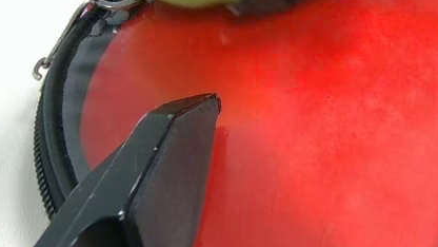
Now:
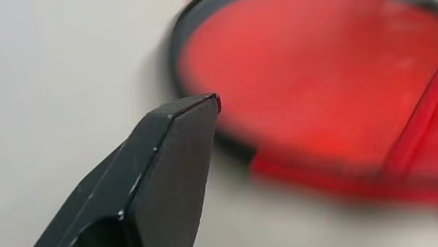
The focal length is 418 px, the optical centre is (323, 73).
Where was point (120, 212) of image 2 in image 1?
on the gripper
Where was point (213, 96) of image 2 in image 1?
on the gripper
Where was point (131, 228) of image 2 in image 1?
on the gripper
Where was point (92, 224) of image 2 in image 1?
on the gripper
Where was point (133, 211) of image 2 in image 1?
on the gripper
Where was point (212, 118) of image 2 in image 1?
on the gripper
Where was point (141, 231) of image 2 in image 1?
on the gripper
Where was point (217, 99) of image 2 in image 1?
on the gripper
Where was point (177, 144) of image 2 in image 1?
on the gripper
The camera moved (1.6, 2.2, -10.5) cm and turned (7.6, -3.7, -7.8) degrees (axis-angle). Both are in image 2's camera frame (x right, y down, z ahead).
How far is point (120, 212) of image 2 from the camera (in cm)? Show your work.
Match in image 1: it moves with the camera, so can't triangulate
Depth ≈ 5.8 cm
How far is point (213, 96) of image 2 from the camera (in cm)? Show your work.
Match in image 1: it moves with the camera, so can't triangulate
Depth ≈ 10.3 cm
